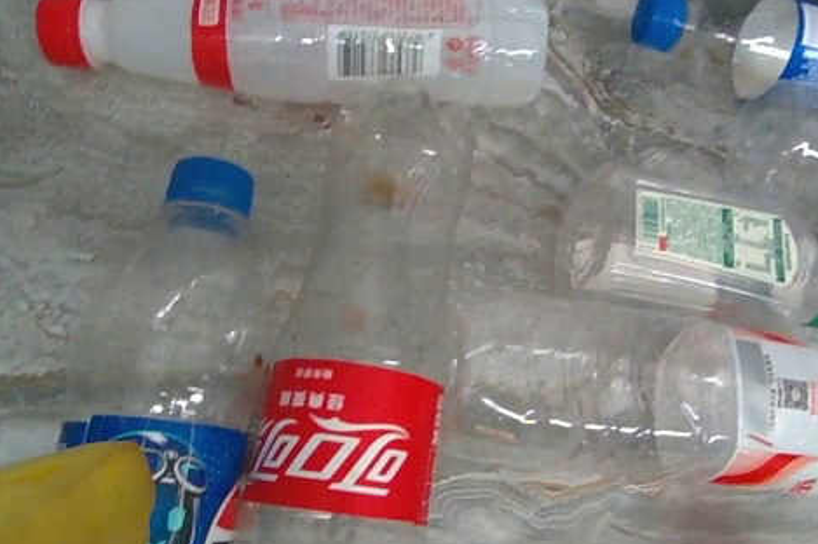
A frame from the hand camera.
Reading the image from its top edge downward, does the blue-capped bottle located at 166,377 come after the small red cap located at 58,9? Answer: yes
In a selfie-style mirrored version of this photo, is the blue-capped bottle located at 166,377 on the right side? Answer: yes
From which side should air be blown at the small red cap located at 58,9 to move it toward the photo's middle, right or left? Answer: left
